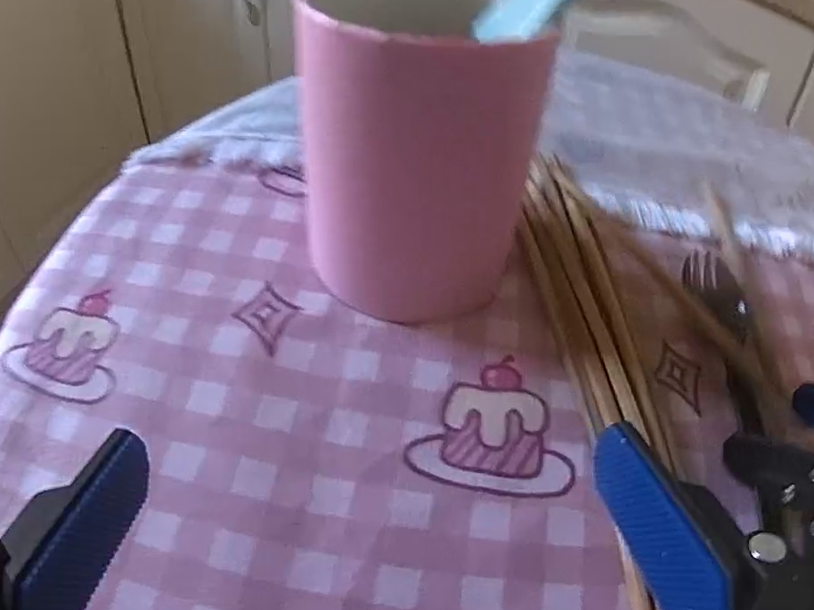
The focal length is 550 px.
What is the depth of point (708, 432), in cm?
16.9
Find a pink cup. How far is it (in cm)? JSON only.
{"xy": [419, 161], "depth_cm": 15.4}
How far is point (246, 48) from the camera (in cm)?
92.7
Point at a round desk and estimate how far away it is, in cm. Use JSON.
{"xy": [275, 571], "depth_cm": 13.9}
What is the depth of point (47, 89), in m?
0.927
